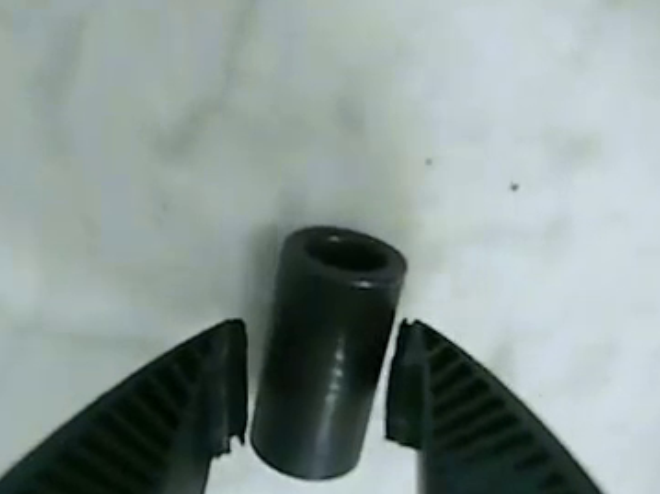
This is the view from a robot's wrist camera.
distance between the point at (637, 191) and the black sleeve at (324, 357): 2in
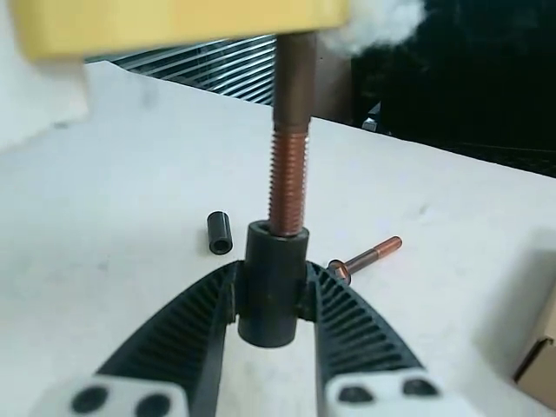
distance between the loose copper bolt at (368, 257) and the loose black sleeve at (220, 233): 5in
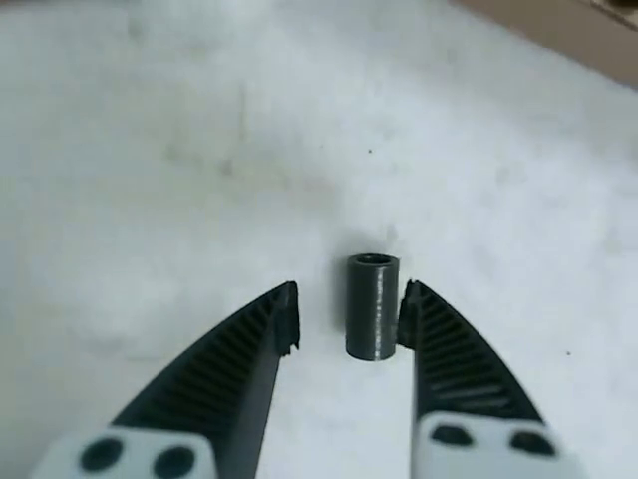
distance between the small black sleeve at (372, 308) and the counter at (199, 151): 3in
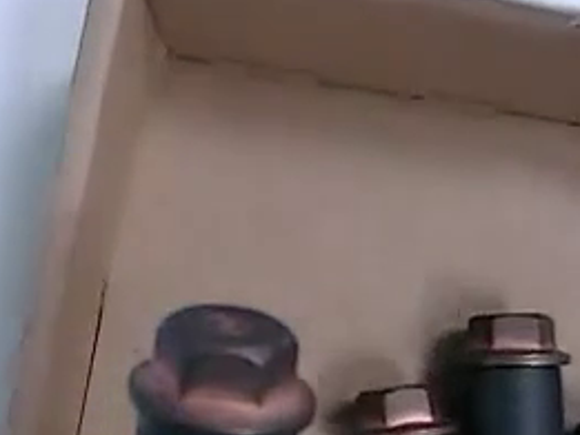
distance between the cardboard box at (456, 32) and the point at (561, 254): 2in
